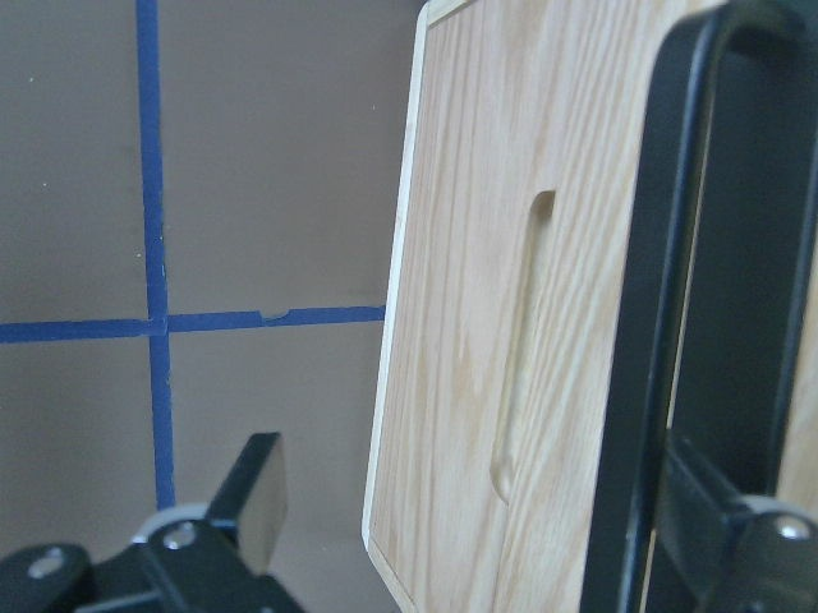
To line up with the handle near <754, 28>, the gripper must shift right.
